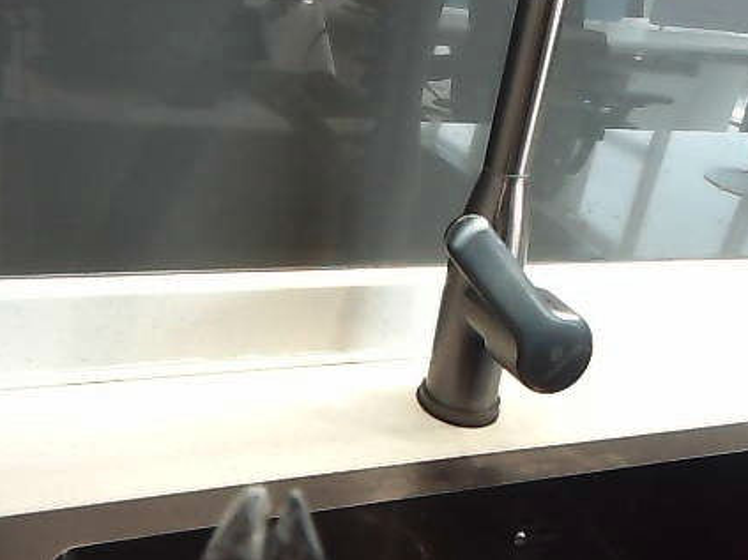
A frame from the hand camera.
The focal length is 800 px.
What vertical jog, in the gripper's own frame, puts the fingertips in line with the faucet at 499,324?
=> Down 15.3 centimeters.
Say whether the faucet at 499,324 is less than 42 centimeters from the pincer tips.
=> Yes.
